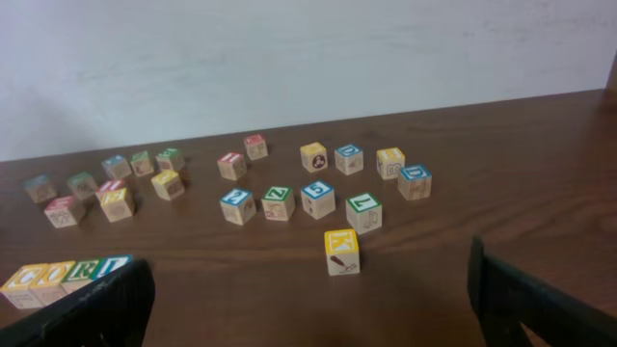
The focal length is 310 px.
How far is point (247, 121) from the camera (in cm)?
62.0
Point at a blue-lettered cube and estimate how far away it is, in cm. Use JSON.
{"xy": [318, 192], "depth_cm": 36.7}
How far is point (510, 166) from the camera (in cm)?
41.8
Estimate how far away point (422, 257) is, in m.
0.305
